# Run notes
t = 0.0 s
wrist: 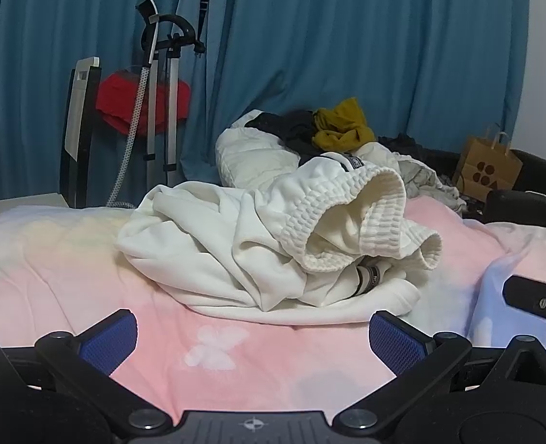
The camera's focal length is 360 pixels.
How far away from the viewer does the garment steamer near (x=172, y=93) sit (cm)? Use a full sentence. In this image, the depth of the garment steamer near (x=172, y=93) is roughly 121 cm.
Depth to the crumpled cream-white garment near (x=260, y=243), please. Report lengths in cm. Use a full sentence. The crumpled cream-white garment near (x=260, y=243) lies at roughly 39 cm from the camera.
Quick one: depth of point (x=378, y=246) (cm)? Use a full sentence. Point (x=378, y=246) appears at a camera distance of 37 cm.
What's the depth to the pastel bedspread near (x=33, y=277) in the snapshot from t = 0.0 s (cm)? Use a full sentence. By my estimate, the pastel bedspread near (x=33, y=277) in the snapshot from t = 0.0 s is 34 cm from the camera.
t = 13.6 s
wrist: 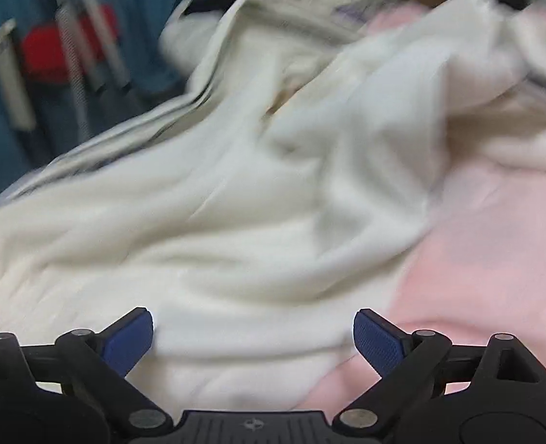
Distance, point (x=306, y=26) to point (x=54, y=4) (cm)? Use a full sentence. The real-world distance between point (x=306, y=26) and point (x=54, y=4) is approximately 101 cm.
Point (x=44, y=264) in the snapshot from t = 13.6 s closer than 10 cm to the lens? nope
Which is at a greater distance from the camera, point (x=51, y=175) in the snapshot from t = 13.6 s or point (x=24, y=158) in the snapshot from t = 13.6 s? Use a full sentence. In terms of distance to the camera, between point (x=51, y=175) in the snapshot from t = 13.6 s and point (x=24, y=158) in the snapshot from t = 13.6 s the larger belongs to point (x=24, y=158) in the snapshot from t = 13.6 s.
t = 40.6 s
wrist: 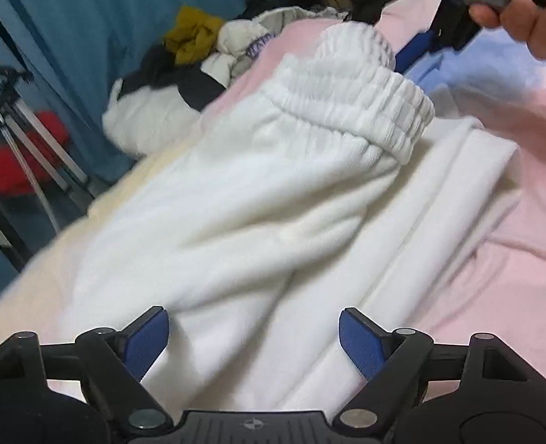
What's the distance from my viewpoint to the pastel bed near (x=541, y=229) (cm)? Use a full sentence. From the lens, the pastel bed near (x=541, y=229) is about 18 cm away.
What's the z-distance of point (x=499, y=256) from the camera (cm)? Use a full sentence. The camera sees point (x=499, y=256) at a depth of 18 cm.
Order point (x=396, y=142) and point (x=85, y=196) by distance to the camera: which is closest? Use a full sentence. Between point (x=85, y=196) and point (x=396, y=142), the nearer to the camera turns out to be point (x=396, y=142).
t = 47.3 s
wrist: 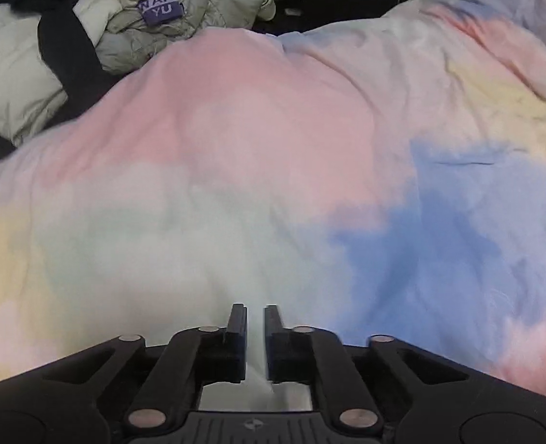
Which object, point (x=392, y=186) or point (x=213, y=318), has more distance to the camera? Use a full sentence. Ranking point (x=392, y=186) and point (x=213, y=318) by depth, the farther comes out as point (x=392, y=186).
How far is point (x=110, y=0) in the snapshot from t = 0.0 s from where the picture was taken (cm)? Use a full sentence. The picture puts point (x=110, y=0) in the snapshot from t = 0.0 s at a depth of 121 cm.
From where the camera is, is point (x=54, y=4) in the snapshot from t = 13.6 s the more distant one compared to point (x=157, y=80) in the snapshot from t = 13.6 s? nope
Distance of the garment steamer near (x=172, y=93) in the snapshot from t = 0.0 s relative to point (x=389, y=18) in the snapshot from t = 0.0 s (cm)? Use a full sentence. The distance separating point (x=389, y=18) in the snapshot from t = 0.0 s and the garment steamer near (x=172, y=93) in the snapshot from t = 0.0 s is roughly 109 cm.
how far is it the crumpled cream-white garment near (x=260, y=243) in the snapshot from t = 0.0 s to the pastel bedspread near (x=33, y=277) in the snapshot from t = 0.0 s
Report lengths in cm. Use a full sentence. A string stretched from the crumpled cream-white garment near (x=260, y=243) in the snapshot from t = 0.0 s to the pastel bedspread near (x=33, y=277) in the snapshot from t = 0.0 s would measure 27 cm.
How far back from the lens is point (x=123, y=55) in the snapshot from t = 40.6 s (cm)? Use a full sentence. The camera sees point (x=123, y=55) in the snapshot from t = 40.6 s at a depth of 130 cm.
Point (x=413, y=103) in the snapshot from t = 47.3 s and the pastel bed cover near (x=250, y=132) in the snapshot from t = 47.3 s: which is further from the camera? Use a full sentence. Comparing the pastel bed cover near (x=250, y=132) in the snapshot from t = 47.3 s and point (x=413, y=103) in the snapshot from t = 47.3 s, the more distant object is point (x=413, y=103) in the snapshot from t = 47.3 s.
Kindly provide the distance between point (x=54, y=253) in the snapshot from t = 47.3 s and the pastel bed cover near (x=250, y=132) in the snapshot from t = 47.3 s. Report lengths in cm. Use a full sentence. The actual distance between point (x=54, y=253) in the snapshot from t = 47.3 s and the pastel bed cover near (x=250, y=132) in the snapshot from t = 47.3 s is close to 21 cm.
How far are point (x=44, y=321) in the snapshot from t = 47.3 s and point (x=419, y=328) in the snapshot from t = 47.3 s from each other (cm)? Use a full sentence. The real-world distance between point (x=44, y=321) in the snapshot from t = 47.3 s and point (x=419, y=328) in the snapshot from t = 47.3 s is approximately 31 cm.
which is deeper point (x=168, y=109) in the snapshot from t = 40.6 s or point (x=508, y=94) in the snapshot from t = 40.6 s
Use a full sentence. Between point (x=168, y=109) in the snapshot from t = 40.6 s and point (x=508, y=94) in the snapshot from t = 40.6 s, the greater distance from the camera belongs to point (x=168, y=109) in the snapshot from t = 40.6 s.
